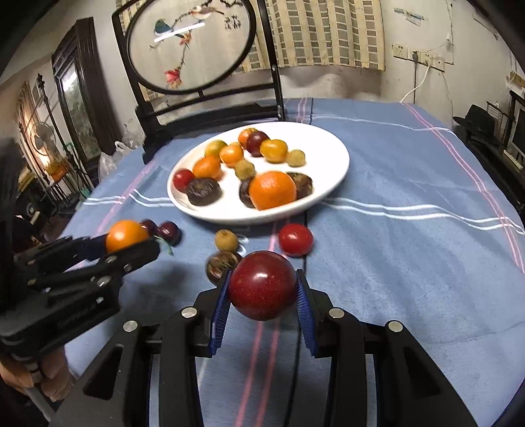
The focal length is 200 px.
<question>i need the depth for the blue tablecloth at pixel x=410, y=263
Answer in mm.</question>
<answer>154 mm from the camera.</answer>
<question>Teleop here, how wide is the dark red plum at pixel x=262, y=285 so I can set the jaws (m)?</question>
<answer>Roughly 0.037 m.</answer>
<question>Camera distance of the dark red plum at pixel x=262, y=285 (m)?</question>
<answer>Around 0.093 m.</answer>
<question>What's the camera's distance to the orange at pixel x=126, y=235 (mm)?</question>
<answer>It's 126 mm away.</answer>
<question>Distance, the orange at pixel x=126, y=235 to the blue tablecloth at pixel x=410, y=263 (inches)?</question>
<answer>roughly 9.7 in</answer>
